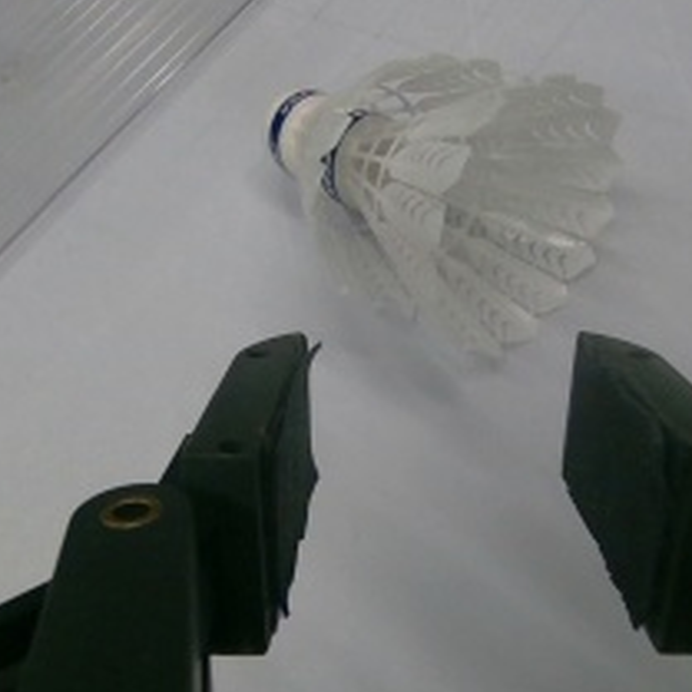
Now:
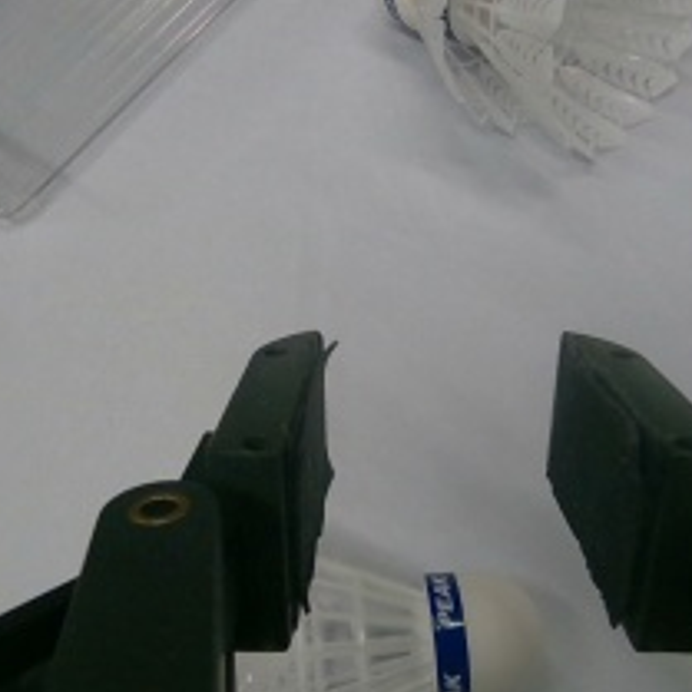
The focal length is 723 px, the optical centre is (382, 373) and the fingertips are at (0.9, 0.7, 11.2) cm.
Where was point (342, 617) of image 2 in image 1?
out of view
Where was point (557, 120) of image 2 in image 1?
[461, 304]
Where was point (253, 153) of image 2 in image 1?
[129, 324]
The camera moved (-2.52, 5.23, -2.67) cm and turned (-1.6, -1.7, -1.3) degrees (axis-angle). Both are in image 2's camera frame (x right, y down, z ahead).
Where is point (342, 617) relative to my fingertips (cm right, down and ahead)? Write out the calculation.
In image 1: out of view, so can't triangulate
Depth by eye ≈ 15.8 cm
Right of the camera = (x - centre x) · depth / focal length = (342 - 382) · 15.8 / 723 = -0.9 cm
Down from the camera = (y - centre y) · depth / focal length = (617 - 373) · 15.8 / 723 = 5.3 cm
From the fingertips = (right, down, depth) - fingertips = (-0.9, 5.3, 15.8) - (0.9, 0.7, 11.2) = (-1.8, 4.6, 4.6) cm
Between the fingers? no
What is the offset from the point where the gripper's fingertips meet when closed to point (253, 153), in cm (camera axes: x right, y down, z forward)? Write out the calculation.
In image 1: (129, 324)
Lens distortion: small
With the camera's turn undone = (129, 324) rotated by (1.6, 1.7, 1.3) degrees = (154, 299)
Shift in y = 299 - 153 = 146 px
Pixels from centre = 299 - 373 = -74 px
Depth = (focal length · move down - pixels from centre · move ahead) / shift = (723 · 5.23 - (-74) · (-2.67)) / 146 = (3781.29 - 197.58) / 146 = 3583.71 / 146 = 24.5 cm
Right of the camera = (x - centre x) · depth / focal length = (253 - 382) · 24.5 / 723 = -4.4 cm
Down from the camera = (y - centre y) · depth / focal length = (153 - 373) · 24.5 / 723 = -7.5 cm
From the fingertips = (right, down, depth) - fingertips = (-4.4, -7.5, 24.5) - (0.9, 0.7, 11.2) = (-5.3, -8.2, 13.3) cm
Between the fingers? no
